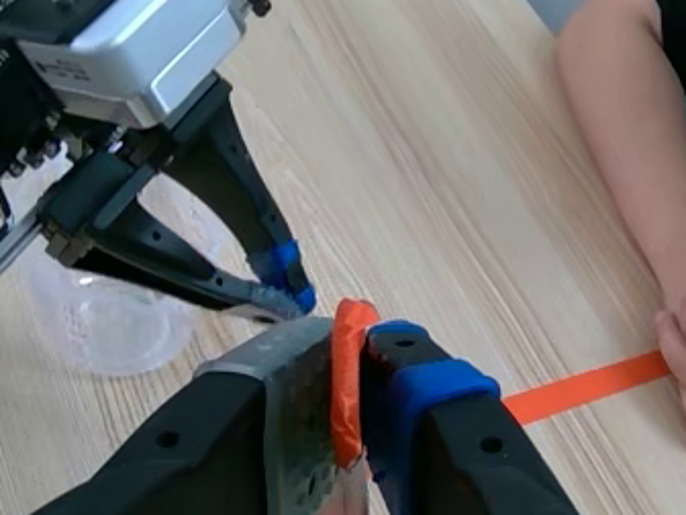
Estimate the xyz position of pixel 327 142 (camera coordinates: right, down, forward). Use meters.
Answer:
(-0.010, -0.079, 0.570)

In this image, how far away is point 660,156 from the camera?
0.58 meters

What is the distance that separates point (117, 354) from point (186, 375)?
36mm

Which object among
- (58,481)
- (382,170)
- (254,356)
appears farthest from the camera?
(382,170)

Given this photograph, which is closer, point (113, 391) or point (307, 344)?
point (307, 344)

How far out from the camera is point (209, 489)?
89mm

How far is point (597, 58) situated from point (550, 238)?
17.0 centimetres

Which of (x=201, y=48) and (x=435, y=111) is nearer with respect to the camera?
(x=201, y=48)

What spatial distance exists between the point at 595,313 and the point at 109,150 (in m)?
0.37

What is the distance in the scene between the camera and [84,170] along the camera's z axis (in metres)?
0.26

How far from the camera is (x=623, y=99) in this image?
0.61 m

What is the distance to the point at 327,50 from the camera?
0.63 meters

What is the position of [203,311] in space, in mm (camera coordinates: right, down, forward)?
(-77, 31, 456)

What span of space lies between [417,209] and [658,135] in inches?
7.73

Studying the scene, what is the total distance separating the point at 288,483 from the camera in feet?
0.36

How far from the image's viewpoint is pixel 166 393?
42.0cm

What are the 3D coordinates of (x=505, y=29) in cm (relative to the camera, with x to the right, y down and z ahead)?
(14.5, -20.2, 71.8)

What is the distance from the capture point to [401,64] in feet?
2.12

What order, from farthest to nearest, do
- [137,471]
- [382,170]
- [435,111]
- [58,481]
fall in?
[435,111], [382,170], [58,481], [137,471]

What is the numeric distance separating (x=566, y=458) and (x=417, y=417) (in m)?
0.39

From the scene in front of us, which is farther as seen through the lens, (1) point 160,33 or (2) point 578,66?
(2) point 578,66

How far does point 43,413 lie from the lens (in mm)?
398

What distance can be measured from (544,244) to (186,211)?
0.811 feet
